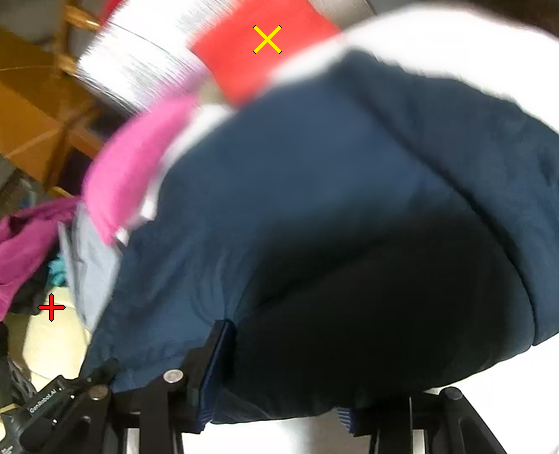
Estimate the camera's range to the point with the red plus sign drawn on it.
57.6 cm.
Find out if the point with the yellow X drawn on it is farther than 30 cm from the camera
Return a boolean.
True
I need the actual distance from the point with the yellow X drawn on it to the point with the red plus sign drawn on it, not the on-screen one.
106.3 cm.
